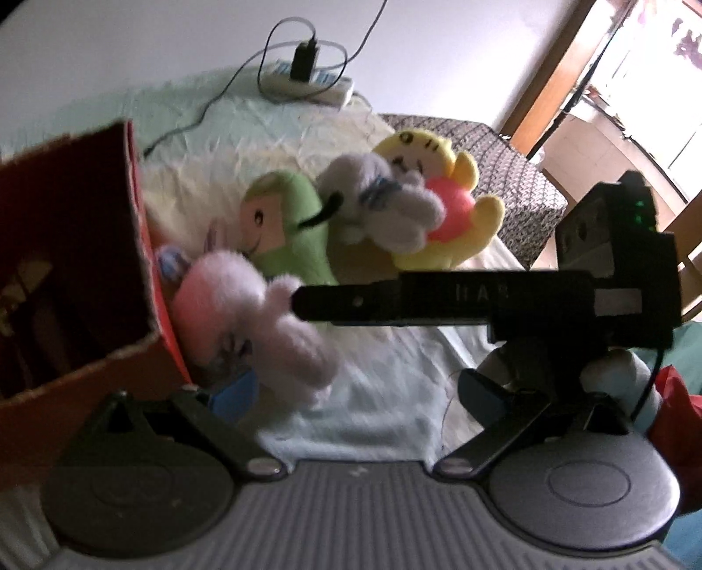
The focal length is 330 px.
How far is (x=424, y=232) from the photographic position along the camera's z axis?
27.5 cm

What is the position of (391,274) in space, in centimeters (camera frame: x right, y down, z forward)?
(2.9, -1.8, 33.0)

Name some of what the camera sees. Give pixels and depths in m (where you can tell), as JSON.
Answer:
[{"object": "white wall", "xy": [131, 39]}, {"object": "bed", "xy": [263, 118], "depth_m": 0.436}, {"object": "wooden doorframe", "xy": [557, 74], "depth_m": 0.944}]

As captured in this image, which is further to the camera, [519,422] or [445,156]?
[445,156]

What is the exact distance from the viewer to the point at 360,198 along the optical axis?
0.913 ft

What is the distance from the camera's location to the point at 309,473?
2.26 inches

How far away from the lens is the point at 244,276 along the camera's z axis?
0.19m

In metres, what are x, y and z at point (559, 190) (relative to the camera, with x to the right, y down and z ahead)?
(1.533, -0.791, 2.130)

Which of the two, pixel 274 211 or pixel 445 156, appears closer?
pixel 274 211

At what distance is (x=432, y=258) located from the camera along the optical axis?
301mm

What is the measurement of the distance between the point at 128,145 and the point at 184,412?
0.578 ft

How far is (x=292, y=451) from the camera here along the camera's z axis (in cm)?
20.6

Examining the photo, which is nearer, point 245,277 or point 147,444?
point 147,444

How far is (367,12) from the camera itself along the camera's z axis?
0.53 m

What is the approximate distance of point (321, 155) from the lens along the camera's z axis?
0.42 meters

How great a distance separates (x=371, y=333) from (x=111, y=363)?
21.5 cm

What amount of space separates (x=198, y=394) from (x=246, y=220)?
0.18 m

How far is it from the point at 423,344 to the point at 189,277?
0.20m
